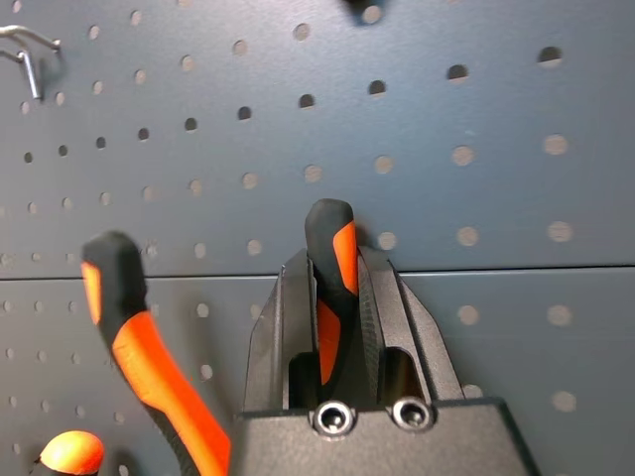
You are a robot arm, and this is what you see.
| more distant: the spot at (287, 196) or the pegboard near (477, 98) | The spot at (287, 196). |
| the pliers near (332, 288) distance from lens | 4.2 in. |
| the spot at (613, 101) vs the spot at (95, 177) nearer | The spot at (613, 101). |
